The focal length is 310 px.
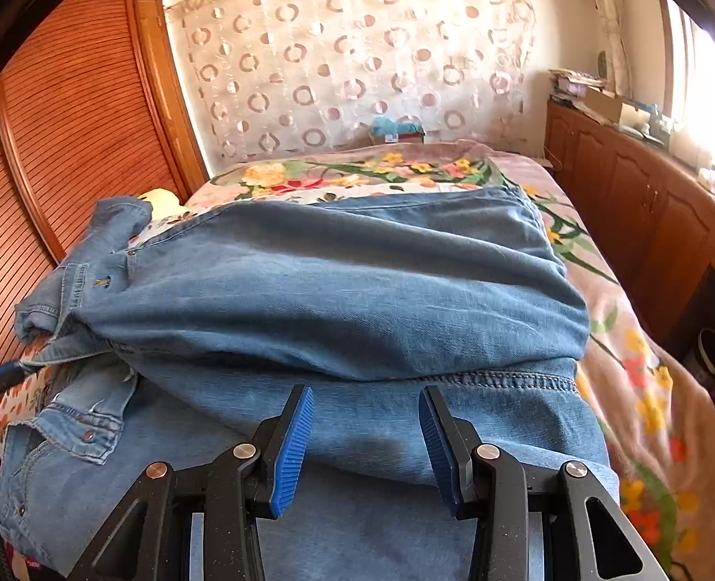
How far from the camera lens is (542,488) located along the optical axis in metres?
0.057

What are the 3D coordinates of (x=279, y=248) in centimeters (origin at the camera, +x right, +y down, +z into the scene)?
(-6.5, -3.6, 24.9)

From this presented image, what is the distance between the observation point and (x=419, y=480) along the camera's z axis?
10.6 centimetres

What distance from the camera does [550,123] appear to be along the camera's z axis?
1.473 m

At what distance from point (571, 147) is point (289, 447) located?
1.965 metres

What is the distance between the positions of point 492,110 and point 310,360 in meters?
2.042

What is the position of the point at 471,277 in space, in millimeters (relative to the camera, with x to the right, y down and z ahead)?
(74, -9, 189)

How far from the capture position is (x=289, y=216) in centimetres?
25.6

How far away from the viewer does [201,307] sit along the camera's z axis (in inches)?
6.28

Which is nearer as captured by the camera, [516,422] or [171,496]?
[171,496]

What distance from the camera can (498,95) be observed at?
1.481 m

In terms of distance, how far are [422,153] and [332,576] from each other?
1.326m

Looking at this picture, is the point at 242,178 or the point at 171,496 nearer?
the point at 171,496

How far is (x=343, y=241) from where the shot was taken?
233 millimetres

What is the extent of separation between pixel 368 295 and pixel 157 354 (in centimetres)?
13.2

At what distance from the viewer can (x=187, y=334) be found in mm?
150

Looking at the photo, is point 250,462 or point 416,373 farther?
point 416,373

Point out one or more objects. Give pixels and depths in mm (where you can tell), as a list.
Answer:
- wooden slatted wall (71, 128)
- stitched hem (507, 377): 132 mm
- floral cover (641, 375)
- blue box (398, 128): 1715 mm
